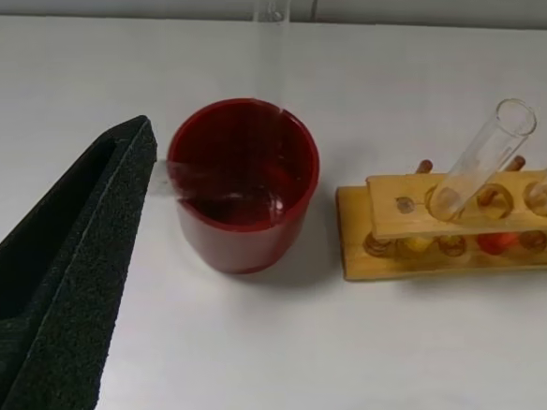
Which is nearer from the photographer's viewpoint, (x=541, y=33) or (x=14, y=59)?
(x=14, y=59)

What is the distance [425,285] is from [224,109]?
0.18 meters

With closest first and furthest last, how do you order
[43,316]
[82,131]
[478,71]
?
[43,316]
[82,131]
[478,71]

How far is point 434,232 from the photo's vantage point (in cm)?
32.3

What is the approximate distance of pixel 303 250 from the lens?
16.12 inches

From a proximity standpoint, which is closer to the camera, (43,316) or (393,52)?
(43,316)

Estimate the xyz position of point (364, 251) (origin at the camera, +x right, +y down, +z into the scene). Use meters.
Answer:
(0.061, 0.030, 0.394)

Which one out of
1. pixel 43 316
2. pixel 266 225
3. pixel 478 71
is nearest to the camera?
pixel 43 316

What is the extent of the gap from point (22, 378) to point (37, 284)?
0.049ft

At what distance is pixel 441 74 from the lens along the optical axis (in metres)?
0.47

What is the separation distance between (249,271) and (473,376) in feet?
0.51

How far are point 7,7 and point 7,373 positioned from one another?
467mm

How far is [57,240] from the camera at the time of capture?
0.09 metres

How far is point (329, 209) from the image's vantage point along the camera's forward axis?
42.2cm

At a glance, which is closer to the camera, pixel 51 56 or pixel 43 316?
pixel 43 316

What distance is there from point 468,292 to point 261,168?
0.535 ft

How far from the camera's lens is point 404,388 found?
376 millimetres

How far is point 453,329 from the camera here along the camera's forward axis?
39.2cm

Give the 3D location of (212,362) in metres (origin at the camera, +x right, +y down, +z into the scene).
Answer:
(-0.035, 0.094, 0.379)

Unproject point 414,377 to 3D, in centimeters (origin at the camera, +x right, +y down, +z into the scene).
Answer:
(8.9, 10.7, 37.9)

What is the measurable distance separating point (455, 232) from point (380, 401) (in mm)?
118

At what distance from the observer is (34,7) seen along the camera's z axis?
473 mm

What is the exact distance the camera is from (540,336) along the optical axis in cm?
39.2
